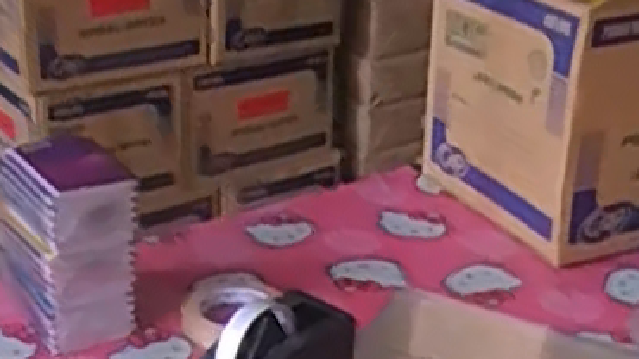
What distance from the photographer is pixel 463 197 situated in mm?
1476

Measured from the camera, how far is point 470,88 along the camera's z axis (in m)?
1.418

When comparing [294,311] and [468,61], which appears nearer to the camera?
[294,311]

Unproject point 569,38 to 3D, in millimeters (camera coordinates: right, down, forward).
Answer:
(265, -150, 1183)

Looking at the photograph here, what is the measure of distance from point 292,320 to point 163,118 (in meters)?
1.603

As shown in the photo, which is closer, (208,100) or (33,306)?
(33,306)

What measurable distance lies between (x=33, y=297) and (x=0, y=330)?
69 mm

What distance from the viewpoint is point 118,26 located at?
243.5cm

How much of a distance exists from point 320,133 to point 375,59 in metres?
0.258

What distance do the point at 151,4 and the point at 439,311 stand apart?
1.471 meters

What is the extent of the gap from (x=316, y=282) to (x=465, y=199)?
304 mm

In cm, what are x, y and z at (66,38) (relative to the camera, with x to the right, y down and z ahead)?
(-55.4, -30.9, 233.4)

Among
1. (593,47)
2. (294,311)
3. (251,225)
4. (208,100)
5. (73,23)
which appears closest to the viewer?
(294,311)

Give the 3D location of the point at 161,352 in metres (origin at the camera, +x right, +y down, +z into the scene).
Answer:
(-0.156, 0.171, 1.054)

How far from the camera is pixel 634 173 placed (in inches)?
49.83

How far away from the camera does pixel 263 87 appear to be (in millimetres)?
2738

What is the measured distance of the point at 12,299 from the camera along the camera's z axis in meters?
1.082

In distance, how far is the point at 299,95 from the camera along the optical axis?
2.852 metres

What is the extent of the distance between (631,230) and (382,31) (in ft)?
5.156

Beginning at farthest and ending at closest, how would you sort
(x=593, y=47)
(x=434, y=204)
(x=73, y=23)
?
1. (x=73, y=23)
2. (x=434, y=204)
3. (x=593, y=47)

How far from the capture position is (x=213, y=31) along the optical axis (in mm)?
2643

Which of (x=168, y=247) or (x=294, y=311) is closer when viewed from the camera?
(x=294, y=311)

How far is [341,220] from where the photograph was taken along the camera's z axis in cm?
137.5
